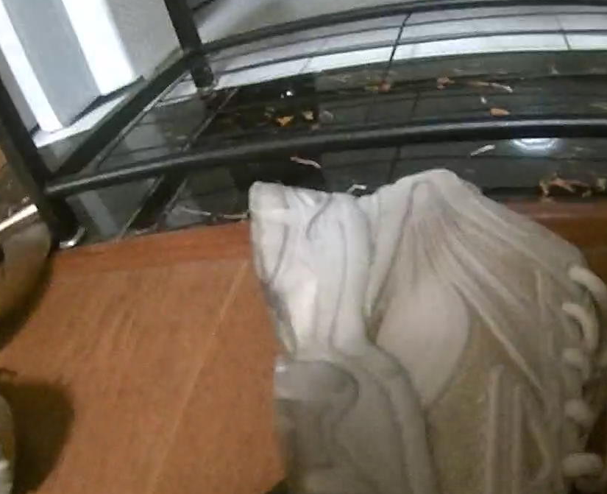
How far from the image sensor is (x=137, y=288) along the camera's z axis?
373mm

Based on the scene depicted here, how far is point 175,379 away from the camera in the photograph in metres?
0.293

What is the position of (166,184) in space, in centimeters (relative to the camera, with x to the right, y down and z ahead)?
(-12.6, -6.0, 48.9)

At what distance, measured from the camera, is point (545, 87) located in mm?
439

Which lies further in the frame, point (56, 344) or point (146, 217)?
point (146, 217)

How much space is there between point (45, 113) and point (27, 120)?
0.227 feet

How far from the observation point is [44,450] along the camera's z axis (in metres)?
0.285

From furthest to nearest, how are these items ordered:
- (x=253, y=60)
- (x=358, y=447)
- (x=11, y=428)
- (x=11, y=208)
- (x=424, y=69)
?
(x=253, y=60) > (x=11, y=208) > (x=424, y=69) > (x=11, y=428) > (x=358, y=447)

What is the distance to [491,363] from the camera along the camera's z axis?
121 millimetres

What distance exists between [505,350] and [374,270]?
4.1 centimetres

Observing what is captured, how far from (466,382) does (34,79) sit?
844 mm

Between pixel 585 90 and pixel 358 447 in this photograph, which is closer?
pixel 358 447

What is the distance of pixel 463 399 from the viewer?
0.117 m

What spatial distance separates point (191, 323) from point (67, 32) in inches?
25.15

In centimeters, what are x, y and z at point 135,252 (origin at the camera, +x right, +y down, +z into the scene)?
(-13.0, 0.0, 41.0)

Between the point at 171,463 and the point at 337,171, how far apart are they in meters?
0.242

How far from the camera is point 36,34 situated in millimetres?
716

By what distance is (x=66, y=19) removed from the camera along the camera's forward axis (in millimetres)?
726

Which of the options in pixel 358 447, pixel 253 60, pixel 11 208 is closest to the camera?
pixel 358 447

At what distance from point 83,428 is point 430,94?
389mm

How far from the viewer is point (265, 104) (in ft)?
1.856

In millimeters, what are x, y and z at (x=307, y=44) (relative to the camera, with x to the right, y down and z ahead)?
(-5, -273, 701)

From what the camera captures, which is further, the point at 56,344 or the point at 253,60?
the point at 253,60
